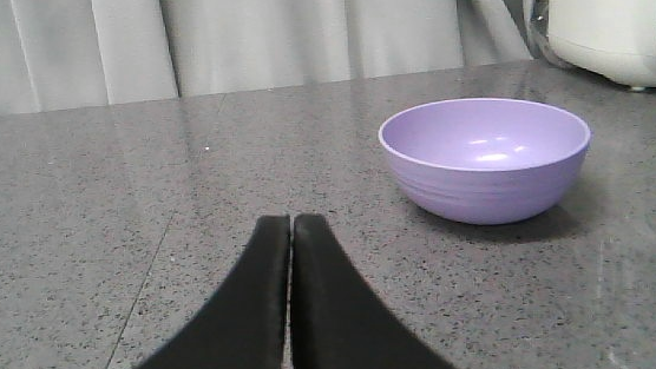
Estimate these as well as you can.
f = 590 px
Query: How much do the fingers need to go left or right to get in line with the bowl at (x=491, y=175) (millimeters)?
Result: right 122 millimeters
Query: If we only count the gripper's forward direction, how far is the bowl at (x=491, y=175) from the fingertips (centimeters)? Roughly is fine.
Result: 21 centimeters
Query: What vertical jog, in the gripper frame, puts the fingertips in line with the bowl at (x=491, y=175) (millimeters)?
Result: down 91 millimeters
